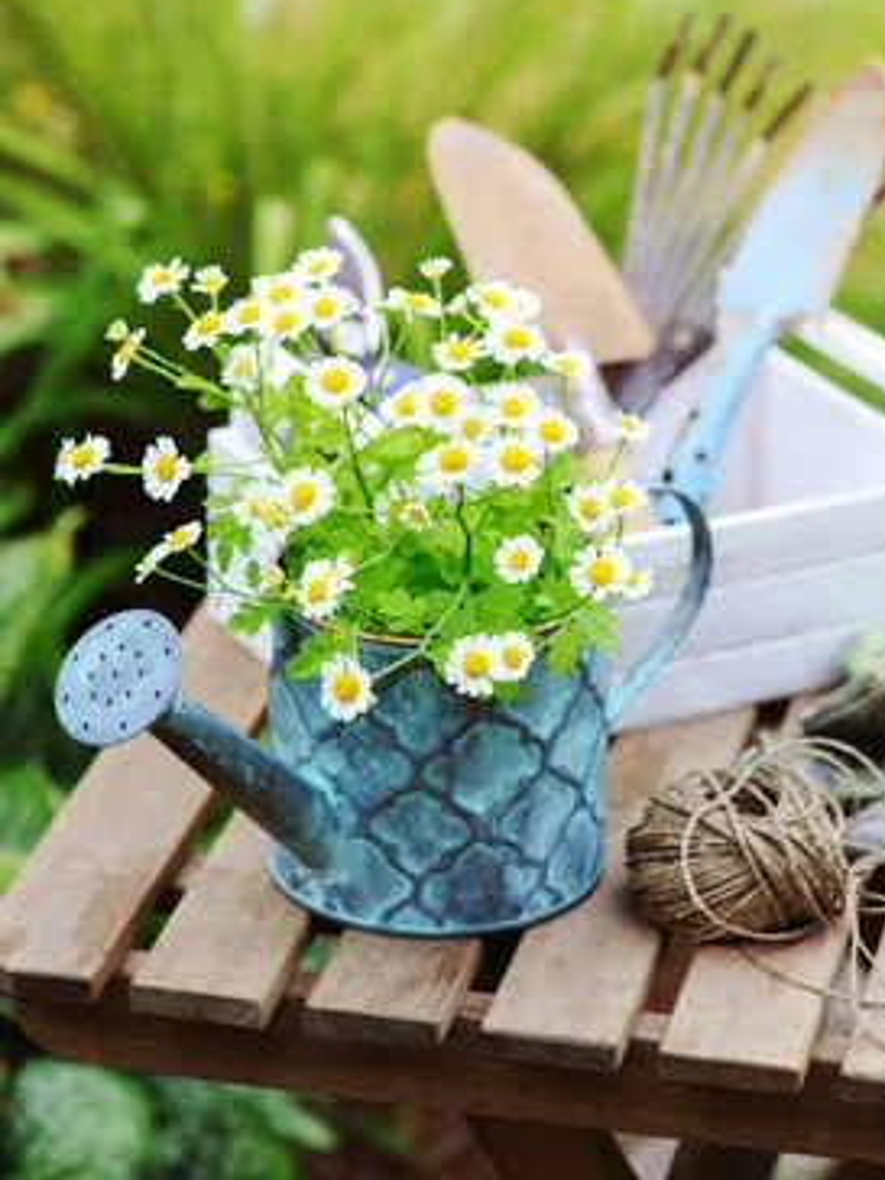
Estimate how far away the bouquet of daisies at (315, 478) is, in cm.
189.5
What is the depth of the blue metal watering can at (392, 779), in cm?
192.6
